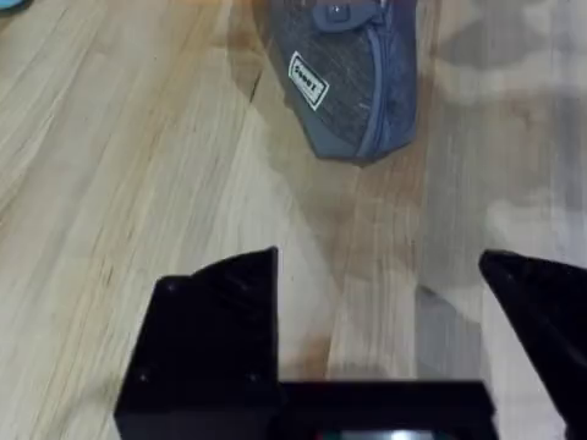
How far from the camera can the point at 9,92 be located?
0.33 m

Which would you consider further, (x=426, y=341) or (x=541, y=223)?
(x=541, y=223)

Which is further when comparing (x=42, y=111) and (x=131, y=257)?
(x=42, y=111)

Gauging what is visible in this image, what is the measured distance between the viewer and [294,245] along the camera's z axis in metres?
0.30

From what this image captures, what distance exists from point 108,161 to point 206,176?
71mm

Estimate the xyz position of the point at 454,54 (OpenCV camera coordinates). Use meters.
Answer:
(0.132, -0.136, 0.371)

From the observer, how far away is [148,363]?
0.12m

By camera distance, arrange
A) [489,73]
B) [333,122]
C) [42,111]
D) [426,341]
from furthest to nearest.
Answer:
[489,73], [42,111], [333,122], [426,341]

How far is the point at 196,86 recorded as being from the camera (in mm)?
344

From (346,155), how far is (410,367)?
14.4 centimetres

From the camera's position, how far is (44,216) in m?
0.29

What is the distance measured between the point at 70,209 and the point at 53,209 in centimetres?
1.1

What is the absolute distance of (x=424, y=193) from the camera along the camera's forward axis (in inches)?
12.55

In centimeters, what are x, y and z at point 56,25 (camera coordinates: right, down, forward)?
(-19.3, -15.9, 35.9)

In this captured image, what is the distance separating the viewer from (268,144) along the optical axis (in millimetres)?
327

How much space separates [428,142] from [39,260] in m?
0.28

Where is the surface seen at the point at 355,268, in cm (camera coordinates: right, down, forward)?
(4.1, 3.2, 29.4)

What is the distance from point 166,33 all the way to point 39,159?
5.62 inches

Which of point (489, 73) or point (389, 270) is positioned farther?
point (489, 73)

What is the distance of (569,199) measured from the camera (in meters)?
0.32

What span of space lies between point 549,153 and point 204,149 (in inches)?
10.08

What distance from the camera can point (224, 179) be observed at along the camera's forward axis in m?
0.31

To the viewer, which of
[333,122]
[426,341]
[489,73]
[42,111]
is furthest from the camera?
[489,73]
